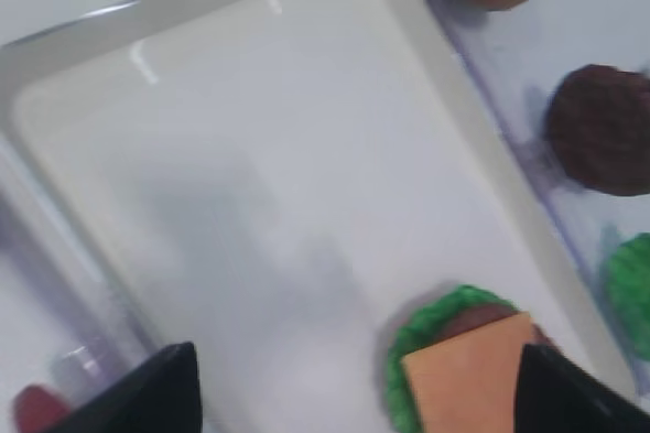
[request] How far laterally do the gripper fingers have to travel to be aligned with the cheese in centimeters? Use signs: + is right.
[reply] 5.7
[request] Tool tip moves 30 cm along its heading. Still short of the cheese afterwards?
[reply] No.
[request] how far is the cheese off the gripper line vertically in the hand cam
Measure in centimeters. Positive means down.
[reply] 10.2
